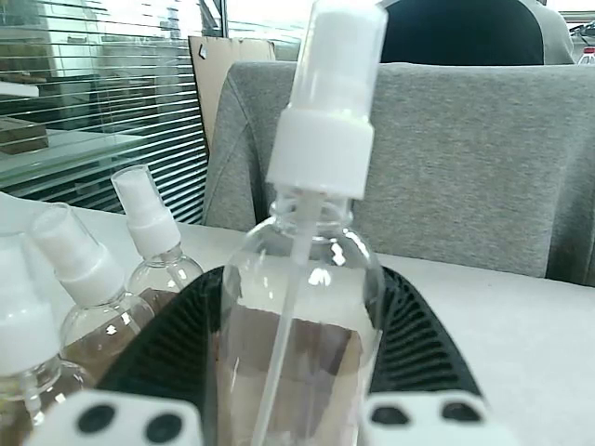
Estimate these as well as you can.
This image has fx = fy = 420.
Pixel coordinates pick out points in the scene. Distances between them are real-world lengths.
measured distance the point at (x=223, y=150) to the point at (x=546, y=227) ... 326 millimeters
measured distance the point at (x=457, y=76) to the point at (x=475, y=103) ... 26 millimeters
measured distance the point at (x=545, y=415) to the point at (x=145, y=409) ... 259 millimeters
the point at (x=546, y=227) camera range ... 354 millimeters
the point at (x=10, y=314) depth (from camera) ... 131 millimeters
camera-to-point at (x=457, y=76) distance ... 339 millimeters
